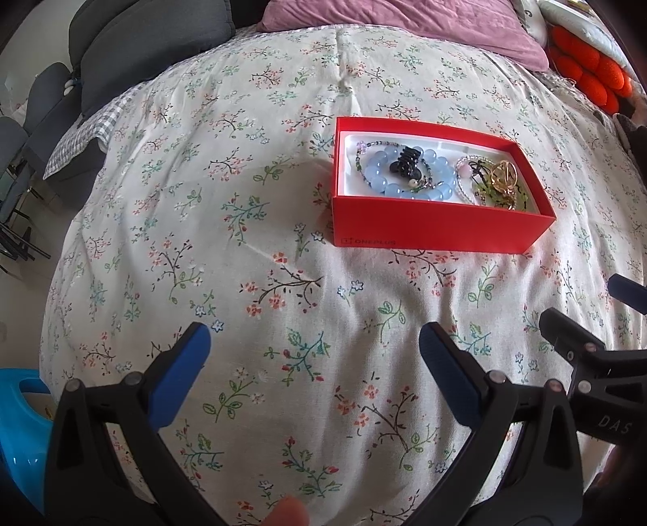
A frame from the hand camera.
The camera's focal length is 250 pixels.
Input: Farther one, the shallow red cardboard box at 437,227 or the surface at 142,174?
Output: It's the surface at 142,174.
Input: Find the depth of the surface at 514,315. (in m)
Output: 0.148m, roughly.
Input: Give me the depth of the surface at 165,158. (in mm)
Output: 305mm or so.
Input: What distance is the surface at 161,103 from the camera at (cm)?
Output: It's roughly 36.6cm from the lens.
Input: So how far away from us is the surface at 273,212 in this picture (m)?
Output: The surface at 273,212 sits about 0.207m away.
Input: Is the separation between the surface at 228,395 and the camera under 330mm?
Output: Yes
